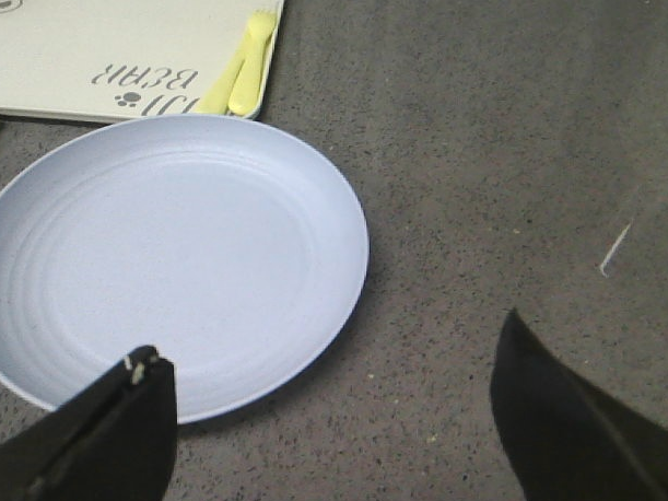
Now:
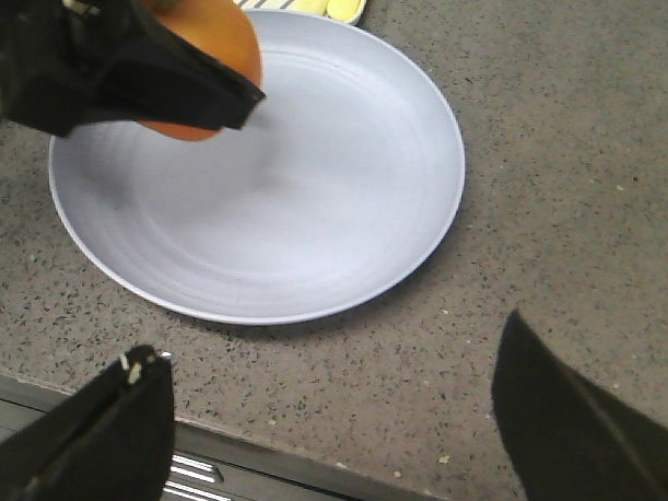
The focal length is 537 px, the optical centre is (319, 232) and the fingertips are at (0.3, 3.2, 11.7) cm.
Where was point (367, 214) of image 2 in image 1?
[286, 293]
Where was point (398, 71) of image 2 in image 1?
[297, 154]
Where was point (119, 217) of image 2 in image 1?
[37, 336]
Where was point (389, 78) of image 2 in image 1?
[290, 162]
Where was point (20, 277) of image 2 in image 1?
out of view
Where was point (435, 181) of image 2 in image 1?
[344, 251]
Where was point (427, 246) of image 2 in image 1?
[343, 313]
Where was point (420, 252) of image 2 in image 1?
[338, 320]
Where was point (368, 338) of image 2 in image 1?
[300, 415]
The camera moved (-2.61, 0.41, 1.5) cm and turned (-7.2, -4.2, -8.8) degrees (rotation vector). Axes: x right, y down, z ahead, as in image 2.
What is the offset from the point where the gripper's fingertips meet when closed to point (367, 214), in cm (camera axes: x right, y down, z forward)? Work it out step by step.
In image 1: (286, 293)
Lens distortion: small
Corrected for the turn = (286, 293) rotated by (7.2, 4.2, 8.8) degrees = (322, 223)
Disparity in x = 322 - 367 = -45 px
Pixels from centre = 322 - 319 = 3 px
Depth = (focal length × move right - pixels from centre × move ahead) / disparity = (537 × (-2.61) - 3 × 1.5) / (-45) = (-1401.57 - 4.5) / (-45) = -1406.07 / (-45) = 31.2 cm
Right of the camera = (x - centre x) × depth / focal length = (367 - 319) × 31.2 / 537 = 2.8 cm
Down from the camera = (y - centre y) × depth / focal length = (214 - 232) × 31.2 / 537 = -1.0 cm
From the fingertips = (right, down, depth) - fingertips = (2.8, -1.0, 31.2) - (0.3, 3.2, 11.7) = (2.5, -4.2, 19.5) cm
Would the fingertips close on that exact spot? no
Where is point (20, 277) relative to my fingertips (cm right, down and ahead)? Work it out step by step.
In image 1: out of view, so can't triangulate
Estimated depth ≈ 28.1 cm
Right of the camera ≈ -15.5 cm
Down from the camera ≈ 2.3 cm
From the fingertips = (right, down, depth) - fingertips = (-15.5, 2.3, 28.1) - (0.3, 3.2, 11.7) = (-15.8, -0.9, 16.4) cm
Would the fingertips close on that exact spot? no
